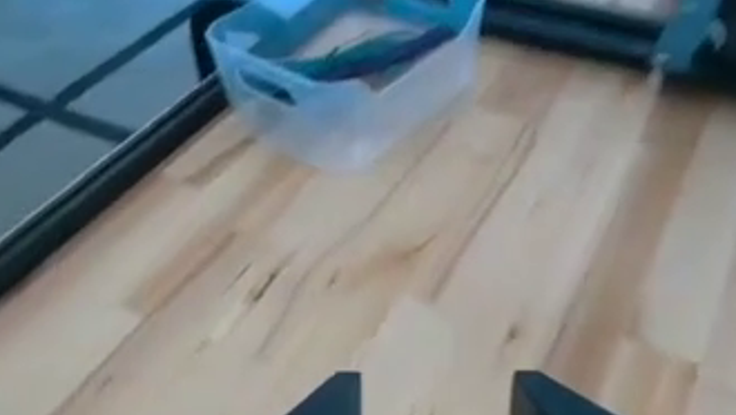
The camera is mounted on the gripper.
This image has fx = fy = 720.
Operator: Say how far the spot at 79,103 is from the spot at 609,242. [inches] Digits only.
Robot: 82.7
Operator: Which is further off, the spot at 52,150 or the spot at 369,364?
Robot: spot at 52,150
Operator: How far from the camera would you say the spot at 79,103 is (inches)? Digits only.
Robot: 89.4
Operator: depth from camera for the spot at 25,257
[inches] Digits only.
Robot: 18.5
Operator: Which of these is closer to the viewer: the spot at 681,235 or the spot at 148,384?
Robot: spot at 148,384
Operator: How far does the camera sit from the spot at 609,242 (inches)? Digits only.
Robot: 18.9
